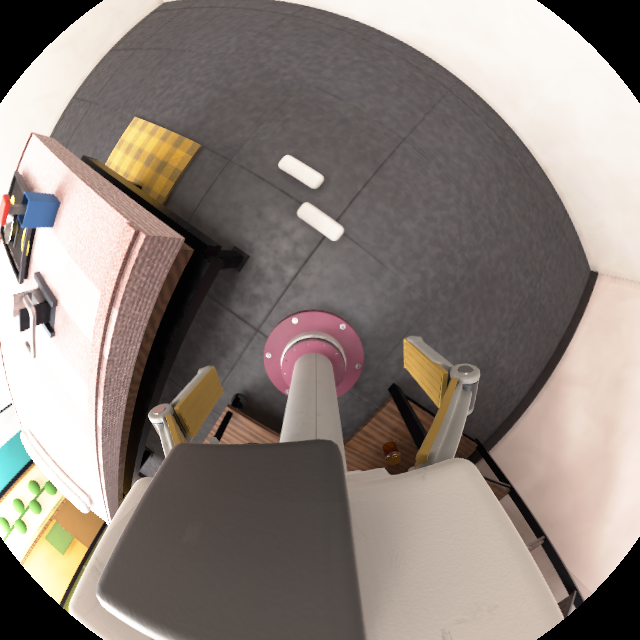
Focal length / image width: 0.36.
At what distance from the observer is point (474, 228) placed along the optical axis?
0.96 m

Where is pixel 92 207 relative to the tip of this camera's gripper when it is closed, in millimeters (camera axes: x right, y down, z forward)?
(-394, -235, 66)

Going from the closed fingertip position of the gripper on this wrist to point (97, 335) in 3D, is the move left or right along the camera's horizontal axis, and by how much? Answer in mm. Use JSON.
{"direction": "left", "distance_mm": 392}

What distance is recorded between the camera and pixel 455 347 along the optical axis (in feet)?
3.71

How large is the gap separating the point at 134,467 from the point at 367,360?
1437mm

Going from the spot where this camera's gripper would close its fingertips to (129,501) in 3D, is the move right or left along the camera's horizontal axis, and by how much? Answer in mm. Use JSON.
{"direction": "left", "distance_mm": 42}

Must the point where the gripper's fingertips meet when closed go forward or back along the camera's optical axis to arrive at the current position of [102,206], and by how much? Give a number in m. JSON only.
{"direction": "forward", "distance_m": 0.068}

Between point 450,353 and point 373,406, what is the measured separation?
1.710ft

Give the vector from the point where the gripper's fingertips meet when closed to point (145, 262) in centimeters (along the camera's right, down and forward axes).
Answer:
(-27.4, -12.9, 12.6)

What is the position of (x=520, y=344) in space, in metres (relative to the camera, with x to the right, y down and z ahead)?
(1.335, 0.163, 1.141)

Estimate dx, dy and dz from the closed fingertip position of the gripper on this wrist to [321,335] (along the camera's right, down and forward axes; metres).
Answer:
(0.015, 0.031, 0.833)

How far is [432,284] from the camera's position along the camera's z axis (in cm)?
104.1

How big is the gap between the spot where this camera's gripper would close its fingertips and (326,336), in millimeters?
844

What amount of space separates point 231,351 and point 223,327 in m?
0.13

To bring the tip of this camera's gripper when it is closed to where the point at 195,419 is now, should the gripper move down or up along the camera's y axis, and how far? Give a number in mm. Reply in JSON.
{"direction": "down", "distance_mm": 27}

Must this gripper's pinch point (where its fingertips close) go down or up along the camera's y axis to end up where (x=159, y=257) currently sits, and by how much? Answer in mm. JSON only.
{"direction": "up", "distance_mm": 144}

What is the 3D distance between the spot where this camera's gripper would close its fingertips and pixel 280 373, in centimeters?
97.3

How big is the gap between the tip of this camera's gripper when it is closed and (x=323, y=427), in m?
0.42

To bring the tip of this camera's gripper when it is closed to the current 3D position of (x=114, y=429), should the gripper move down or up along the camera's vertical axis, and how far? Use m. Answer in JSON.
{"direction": "down", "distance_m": 0.288}

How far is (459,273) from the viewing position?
1026mm
